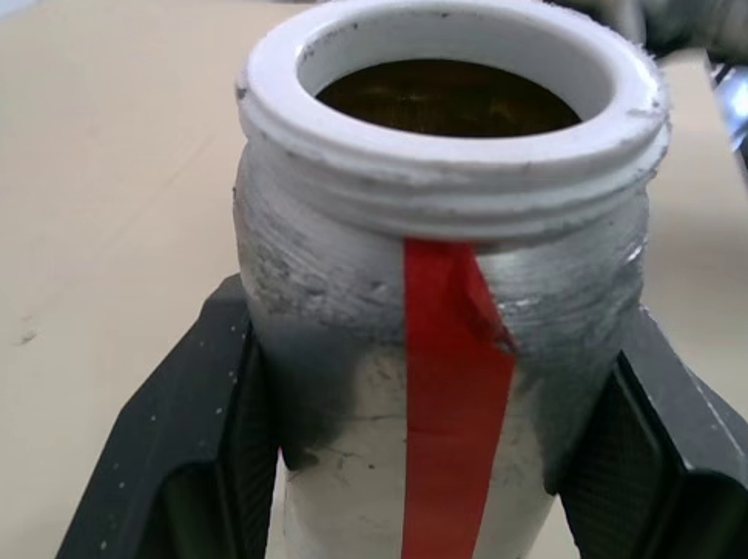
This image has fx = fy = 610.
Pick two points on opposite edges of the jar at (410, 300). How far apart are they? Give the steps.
Actual size ≈ 4.1 cm
Edge pixels: (249, 300), (637, 300)
Size in pixels = 637 - 249 = 388 px
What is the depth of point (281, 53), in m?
0.062
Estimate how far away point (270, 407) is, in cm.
7.5
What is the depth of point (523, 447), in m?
0.065
